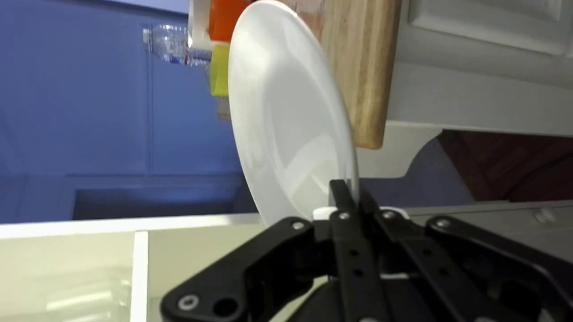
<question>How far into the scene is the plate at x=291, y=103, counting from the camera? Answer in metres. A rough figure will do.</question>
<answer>0.21 m</answer>
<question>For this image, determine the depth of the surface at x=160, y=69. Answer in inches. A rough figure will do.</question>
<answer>83 in</answer>
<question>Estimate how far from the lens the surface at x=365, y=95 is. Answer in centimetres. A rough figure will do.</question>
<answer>28 cm</answer>
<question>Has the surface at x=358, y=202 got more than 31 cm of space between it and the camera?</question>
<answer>no</answer>
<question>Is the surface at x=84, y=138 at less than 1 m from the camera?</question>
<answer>no</answer>
